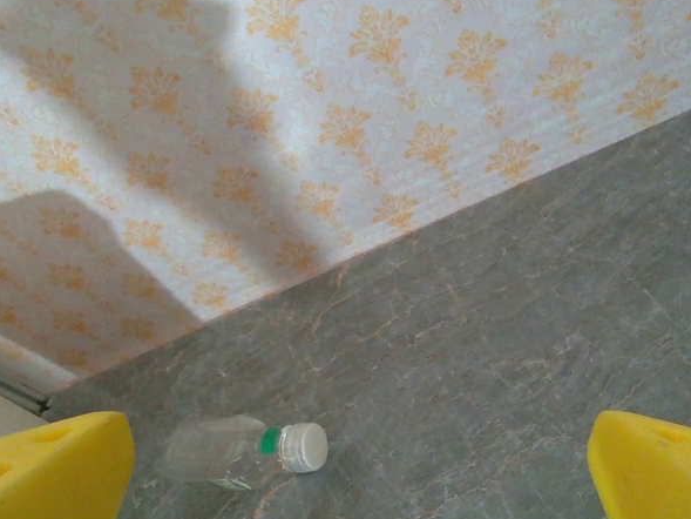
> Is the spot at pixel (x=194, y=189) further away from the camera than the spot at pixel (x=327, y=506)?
Yes.
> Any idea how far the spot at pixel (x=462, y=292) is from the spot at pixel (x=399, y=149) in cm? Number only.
16.7
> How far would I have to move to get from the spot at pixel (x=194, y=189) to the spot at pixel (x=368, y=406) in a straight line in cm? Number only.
30.8
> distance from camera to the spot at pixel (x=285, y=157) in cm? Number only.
50.1
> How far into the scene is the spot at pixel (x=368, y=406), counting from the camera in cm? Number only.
43.2
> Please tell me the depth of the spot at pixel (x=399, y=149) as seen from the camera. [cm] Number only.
49.5
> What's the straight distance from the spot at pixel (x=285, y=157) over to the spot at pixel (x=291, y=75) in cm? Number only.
9.0
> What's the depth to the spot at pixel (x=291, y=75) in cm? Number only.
44.1
